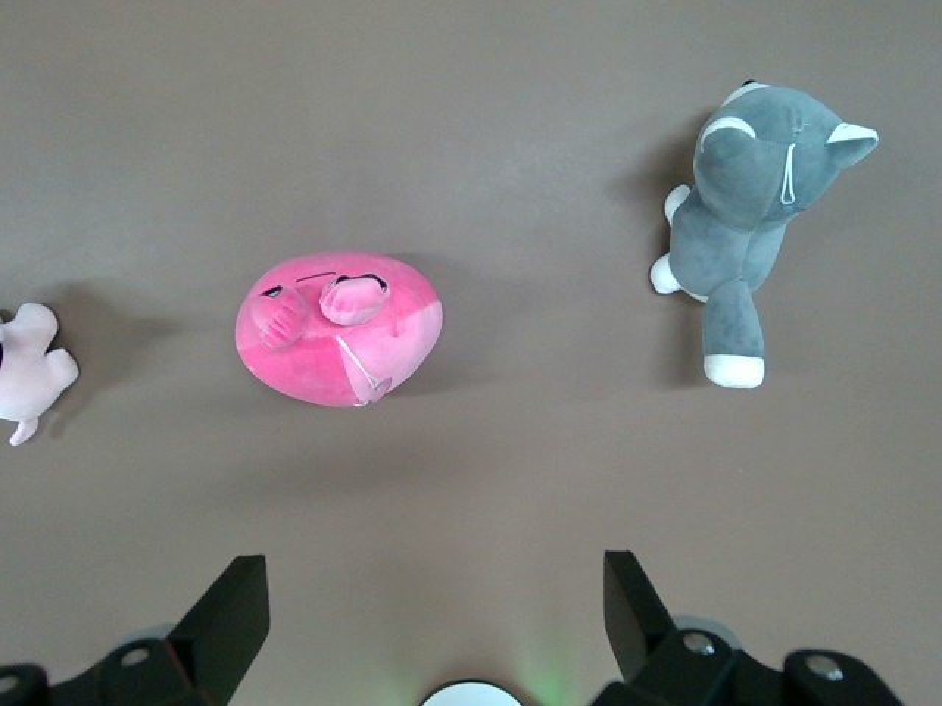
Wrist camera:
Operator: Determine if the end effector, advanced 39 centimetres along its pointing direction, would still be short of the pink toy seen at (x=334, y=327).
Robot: no
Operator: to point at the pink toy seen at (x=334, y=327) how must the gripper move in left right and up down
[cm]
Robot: 9.9 centimetres to the left and 4.8 centimetres up
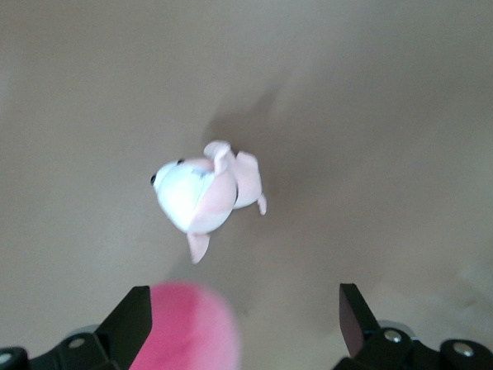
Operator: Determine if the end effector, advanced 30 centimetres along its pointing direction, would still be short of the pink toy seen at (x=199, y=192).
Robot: no
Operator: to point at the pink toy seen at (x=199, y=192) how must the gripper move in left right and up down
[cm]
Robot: 7.1 centimetres to the left and 0.8 centimetres up
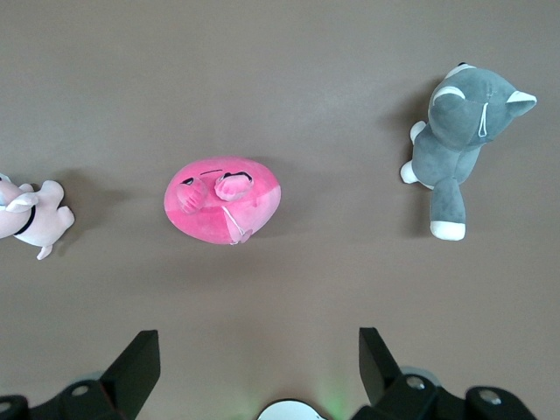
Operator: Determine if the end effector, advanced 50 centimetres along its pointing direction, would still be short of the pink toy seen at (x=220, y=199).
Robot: no
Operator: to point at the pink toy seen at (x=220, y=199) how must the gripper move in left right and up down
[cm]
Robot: 7.3 centimetres to the left and 4.0 centimetres up
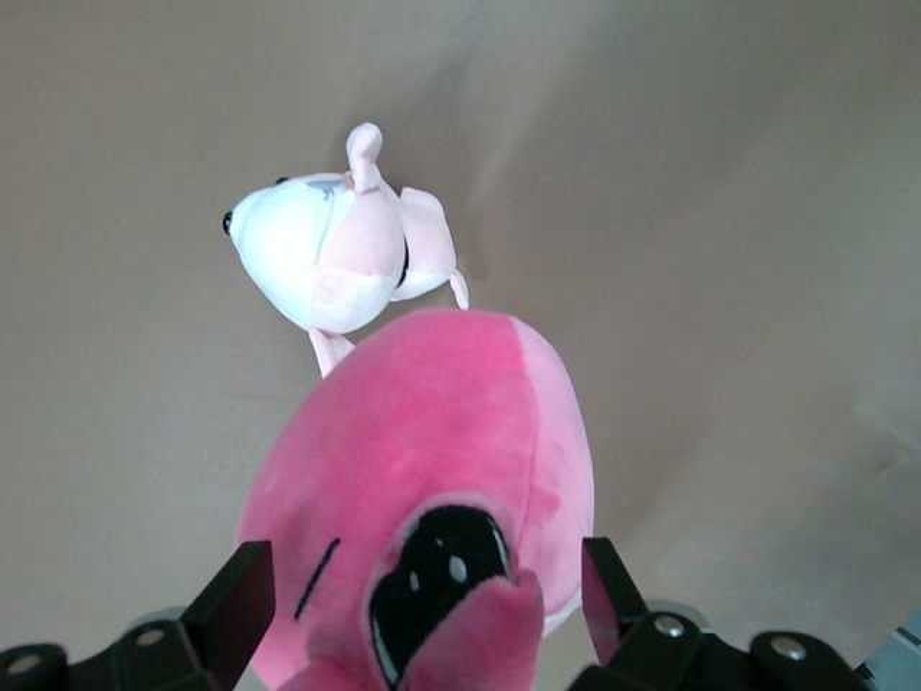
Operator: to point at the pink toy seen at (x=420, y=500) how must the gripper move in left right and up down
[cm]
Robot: 0.0 centimetres to the left and 2.3 centimetres up
